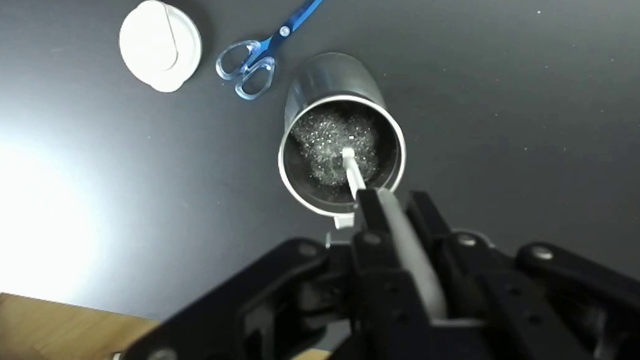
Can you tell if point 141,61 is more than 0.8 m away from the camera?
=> No
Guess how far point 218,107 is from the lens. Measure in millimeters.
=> 525
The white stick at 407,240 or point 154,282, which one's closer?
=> white stick at 407,240
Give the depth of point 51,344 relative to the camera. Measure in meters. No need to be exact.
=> 1.55
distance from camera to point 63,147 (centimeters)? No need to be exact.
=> 54
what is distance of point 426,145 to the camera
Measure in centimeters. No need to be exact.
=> 54
